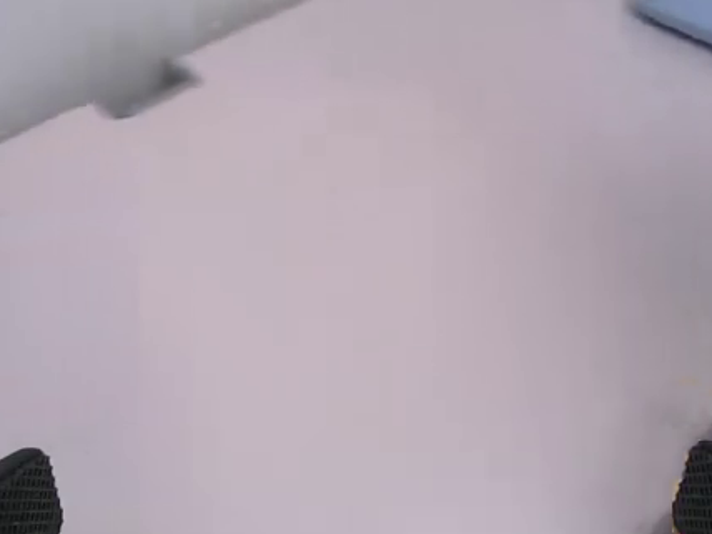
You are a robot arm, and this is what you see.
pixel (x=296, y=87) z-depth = 0.429 metres.
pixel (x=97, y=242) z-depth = 0.332 metres.
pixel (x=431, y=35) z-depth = 0.480 metres.
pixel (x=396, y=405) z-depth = 0.285 metres.
